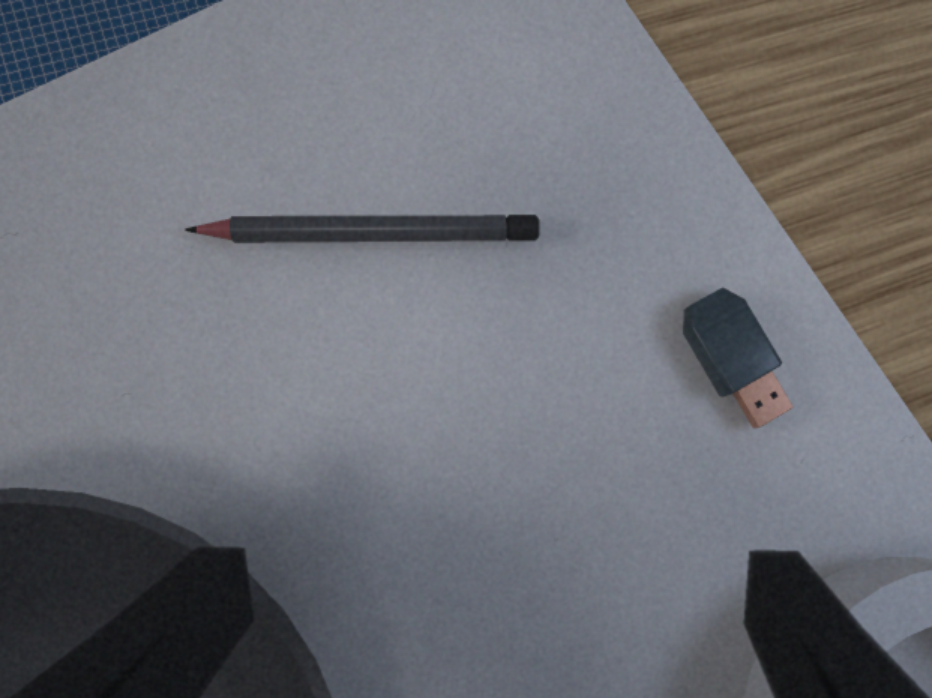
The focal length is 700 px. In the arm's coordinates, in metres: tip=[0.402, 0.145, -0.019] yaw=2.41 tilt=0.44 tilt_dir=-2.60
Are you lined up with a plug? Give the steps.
Plug: at (736, 355)
Where the gripper would land: (481, 541)
Offset right in the picture: about 0.069 m
Offset up in the picture: about 0.051 m
Picture right, in the arm's axes = (cos(yaw), sin(yaw)) = (cos(2.41), sin(2.41)) = (-0.744, 0.668)
Picture up, in the arm's axes = (-sin(yaw), cos(yaw)) = (-0.668, -0.744)
Move = offset right * picture right + offset up * picture up = 0.069 * (-0.744, 0.668) + 0.051 * (-0.668, -0.744) = (-0.085, 0.008) m
Goal = tip + move = (0.402, 0.145) + (-0.085, 0.008) = (0.317, 0.153) m
Length of the move = sqrt((-0.085)^2 + 0.008^2) = 0.085 m
Lined up (within 0.02 m)? 0.085 >= 0.02, so no
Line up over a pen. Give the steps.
Pen: at (372, 228)
Where the gripper would land: (481, 541)
Offset right in the picture: about -0.031 m
Offset up in the picture: about 0.084 m
Picture right, in the arm's axes = (cos(yaw), sin(yaw)) = (cos(2.41), sin(2.41)) = (-0.744, 0.668)
Picture up, in the arm's axes = (-sin(yaw), cos(yaw)) = (-0.668, -0.744)
Move = offset right * picture right + offset up * picture up = -0.031 * (-0.744, 0.668) + 0.084 * (-0.668, -0.744) = (-0.033, -0.083) m
Goal = tip + move = (0.402, 0.145) + (-0.033, -0.083) = (0.369, 0.062) m
Length of the move = sqrt((-0.033)^2 + (-0.083)^2) = 0.089 m
Lined up to begin with (within 0.02 m)? 0.089 >= 0.02, so no
